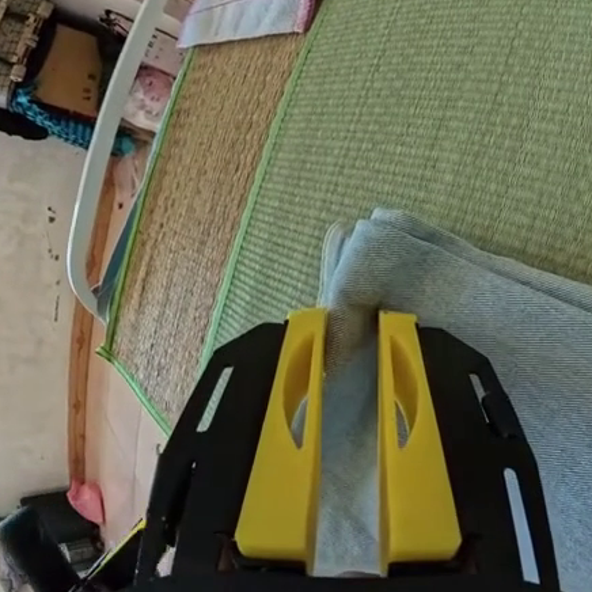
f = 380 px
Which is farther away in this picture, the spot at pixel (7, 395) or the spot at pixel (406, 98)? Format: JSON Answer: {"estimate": "spot at pixel (7, 395)"}
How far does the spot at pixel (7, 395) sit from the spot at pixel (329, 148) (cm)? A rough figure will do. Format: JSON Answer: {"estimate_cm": 384}
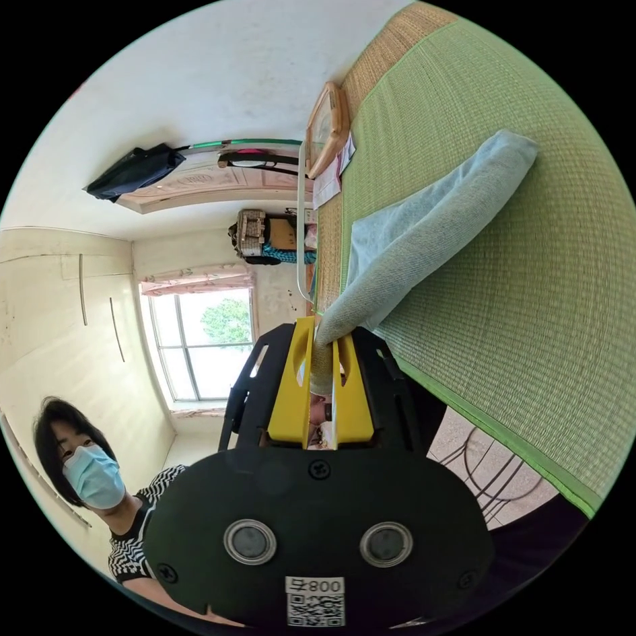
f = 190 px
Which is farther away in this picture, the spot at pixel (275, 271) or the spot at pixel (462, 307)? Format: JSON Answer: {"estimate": "spot at pixel (275, 271)"}
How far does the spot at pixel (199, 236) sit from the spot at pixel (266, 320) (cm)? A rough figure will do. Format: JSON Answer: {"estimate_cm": 201}
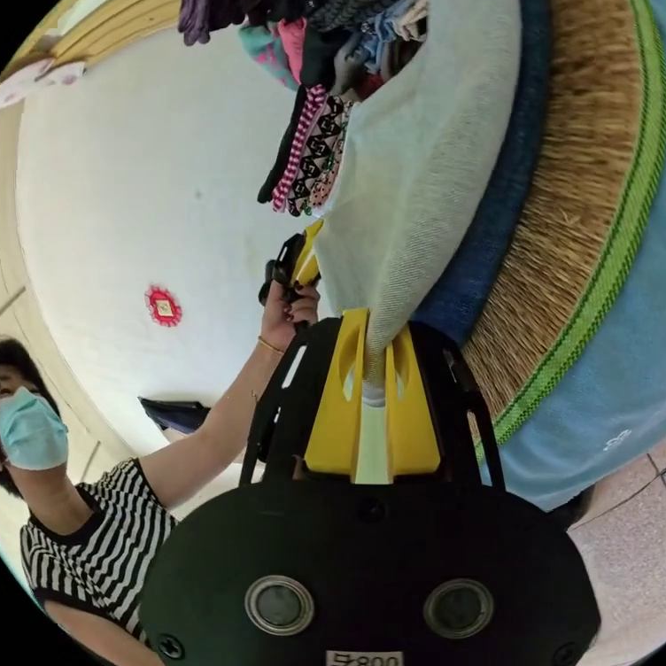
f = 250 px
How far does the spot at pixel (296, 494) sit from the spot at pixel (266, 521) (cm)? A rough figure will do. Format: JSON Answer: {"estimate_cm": 1}
